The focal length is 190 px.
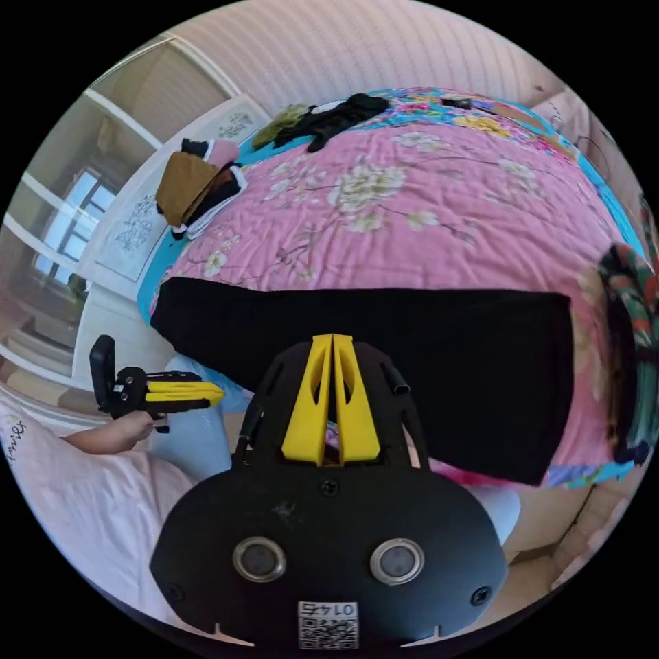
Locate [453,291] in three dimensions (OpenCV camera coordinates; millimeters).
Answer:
(139, -52, 190)

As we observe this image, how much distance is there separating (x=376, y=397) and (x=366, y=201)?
0.337 metres

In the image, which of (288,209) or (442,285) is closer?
(442,285)

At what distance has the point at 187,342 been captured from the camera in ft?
1.163

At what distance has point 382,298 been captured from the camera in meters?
0.222

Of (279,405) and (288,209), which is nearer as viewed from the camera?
(279,405)

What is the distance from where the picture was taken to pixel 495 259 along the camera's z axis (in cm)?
17.4

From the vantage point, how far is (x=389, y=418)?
6.9cm

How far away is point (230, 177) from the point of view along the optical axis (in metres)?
0.458

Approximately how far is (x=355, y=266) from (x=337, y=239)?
0.214 ft

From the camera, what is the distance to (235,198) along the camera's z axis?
505 mm

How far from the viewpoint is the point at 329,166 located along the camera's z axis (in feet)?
1.209

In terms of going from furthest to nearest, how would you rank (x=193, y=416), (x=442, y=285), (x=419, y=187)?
(x=193, y=416) → (x=419, y=187) → (x=442, y=285)

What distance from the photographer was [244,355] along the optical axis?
281 mm

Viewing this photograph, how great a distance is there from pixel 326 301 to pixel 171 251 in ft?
3.017

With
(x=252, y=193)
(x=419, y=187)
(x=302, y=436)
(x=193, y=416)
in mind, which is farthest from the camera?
(x=252, y=193)

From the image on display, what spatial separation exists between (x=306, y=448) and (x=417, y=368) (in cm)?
16.0

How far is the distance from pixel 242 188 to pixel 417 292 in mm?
681

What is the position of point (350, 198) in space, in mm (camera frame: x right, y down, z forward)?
(35, -260, 307)

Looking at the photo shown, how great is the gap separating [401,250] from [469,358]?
156 mm

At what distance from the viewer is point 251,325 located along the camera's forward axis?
0.288 meters

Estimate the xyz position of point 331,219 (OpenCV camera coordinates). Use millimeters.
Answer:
(-1, -209, 305)

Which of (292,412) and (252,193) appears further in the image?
(252,193)
